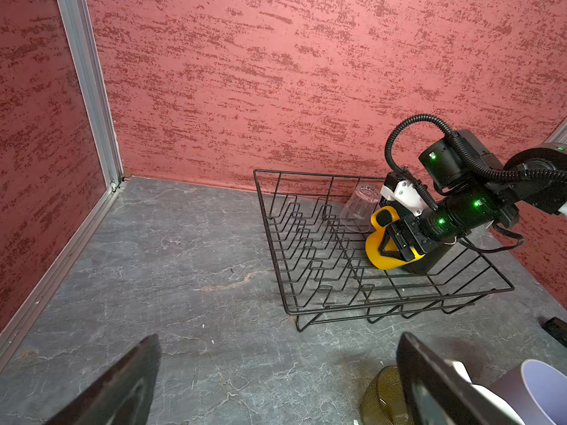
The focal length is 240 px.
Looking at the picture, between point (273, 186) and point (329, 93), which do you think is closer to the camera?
point (329, 93)

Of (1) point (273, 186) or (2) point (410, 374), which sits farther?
(1) point (273, 186)

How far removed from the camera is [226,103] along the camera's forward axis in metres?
0.558

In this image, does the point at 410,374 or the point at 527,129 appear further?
the point at 527,129

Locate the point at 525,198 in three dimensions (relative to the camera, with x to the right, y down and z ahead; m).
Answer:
(0.291, -0.016, 0.295)

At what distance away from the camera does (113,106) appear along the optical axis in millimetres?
539

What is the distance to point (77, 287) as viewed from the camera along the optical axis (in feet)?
1.266

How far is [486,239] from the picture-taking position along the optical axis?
0.780 metres

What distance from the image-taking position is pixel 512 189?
300mm

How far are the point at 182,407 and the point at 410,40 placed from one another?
73.6 cm

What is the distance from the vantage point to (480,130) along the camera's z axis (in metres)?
0.668

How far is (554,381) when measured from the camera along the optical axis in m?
0.324

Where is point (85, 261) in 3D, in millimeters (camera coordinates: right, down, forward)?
(-356, 83, 420)

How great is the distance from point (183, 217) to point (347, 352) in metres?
0.428

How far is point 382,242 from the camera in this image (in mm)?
480

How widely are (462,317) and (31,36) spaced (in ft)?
3.023

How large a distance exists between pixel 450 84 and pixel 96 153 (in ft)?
2.829

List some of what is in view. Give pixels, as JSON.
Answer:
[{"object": "upturned clear glass", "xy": [359, 211]}]
